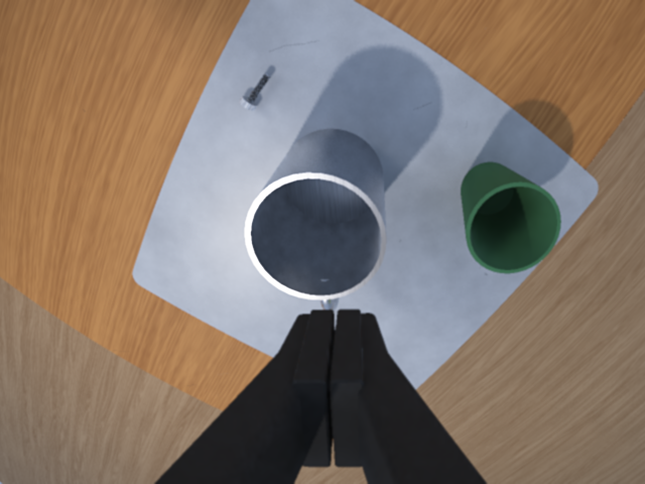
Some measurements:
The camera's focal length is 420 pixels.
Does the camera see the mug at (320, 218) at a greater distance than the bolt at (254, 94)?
Yes
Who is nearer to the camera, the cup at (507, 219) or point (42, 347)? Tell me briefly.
It looks like the cup at (507, 219) is nearer.
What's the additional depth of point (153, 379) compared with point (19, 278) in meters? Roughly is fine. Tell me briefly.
1.14 metres more distance.
